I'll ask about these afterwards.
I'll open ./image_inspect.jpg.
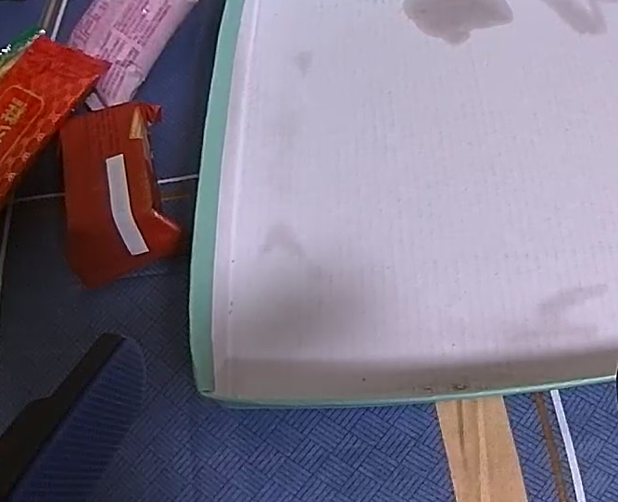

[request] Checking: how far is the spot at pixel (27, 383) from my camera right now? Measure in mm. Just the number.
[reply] 229
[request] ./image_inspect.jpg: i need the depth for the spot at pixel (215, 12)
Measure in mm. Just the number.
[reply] 298
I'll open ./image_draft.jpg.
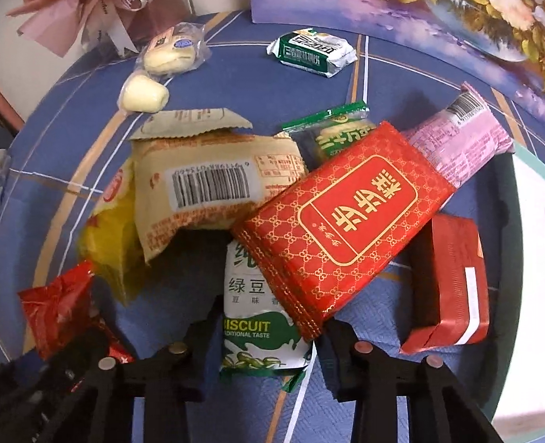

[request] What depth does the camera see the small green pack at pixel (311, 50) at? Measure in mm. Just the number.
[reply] 176
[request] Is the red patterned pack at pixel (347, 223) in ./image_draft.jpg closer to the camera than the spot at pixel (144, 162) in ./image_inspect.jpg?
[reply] Yes
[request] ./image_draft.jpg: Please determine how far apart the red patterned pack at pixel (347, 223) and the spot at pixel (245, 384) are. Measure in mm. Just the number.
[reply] 97
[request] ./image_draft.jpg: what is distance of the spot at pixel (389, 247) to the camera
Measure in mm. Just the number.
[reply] 97
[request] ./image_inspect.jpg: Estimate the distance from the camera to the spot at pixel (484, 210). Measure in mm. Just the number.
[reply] 230
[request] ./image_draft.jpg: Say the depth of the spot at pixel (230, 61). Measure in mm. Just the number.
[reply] 220
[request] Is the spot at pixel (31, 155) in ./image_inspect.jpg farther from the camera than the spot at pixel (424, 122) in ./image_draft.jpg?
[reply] Yes
